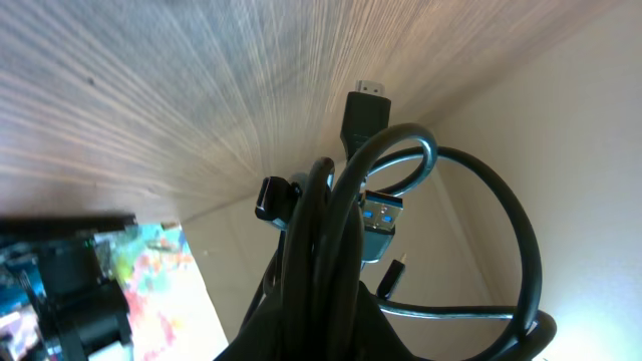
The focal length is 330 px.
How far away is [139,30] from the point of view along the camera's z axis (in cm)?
14.4

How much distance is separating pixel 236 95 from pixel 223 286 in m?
0.80

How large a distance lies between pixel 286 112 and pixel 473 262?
3.041 feet

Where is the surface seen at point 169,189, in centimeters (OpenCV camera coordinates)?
(-22.2, 1.1, 47.1)

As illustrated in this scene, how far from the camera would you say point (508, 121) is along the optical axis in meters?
0.67

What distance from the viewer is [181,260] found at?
2.20 metres

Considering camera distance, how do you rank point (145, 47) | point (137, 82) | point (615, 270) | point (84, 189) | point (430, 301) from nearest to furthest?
point (145, 47), point (137, 82), point (84, 189), point (615, 270), point (430, 301)

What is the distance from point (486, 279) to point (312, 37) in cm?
105.5

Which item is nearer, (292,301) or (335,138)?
(292,301)

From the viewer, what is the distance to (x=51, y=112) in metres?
0.18

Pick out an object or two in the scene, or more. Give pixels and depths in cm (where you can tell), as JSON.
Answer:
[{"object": "small plug", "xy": [271, 197]}, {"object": "cables", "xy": [331, 250]}, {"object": "HDMI plug", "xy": [366, 105], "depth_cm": 16.8}, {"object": "blue USB plug", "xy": [382, 221]}]

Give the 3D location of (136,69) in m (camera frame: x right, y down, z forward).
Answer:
(-0.098, -0.059, 0.170)

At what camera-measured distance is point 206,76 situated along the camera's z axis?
0.20 meters

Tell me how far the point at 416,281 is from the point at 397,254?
10.2 cm

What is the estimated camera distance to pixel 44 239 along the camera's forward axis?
36.7 centimetres

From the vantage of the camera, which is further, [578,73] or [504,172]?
[504,172]

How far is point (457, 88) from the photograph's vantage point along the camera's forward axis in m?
0.56

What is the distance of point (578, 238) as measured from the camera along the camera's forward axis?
610mm
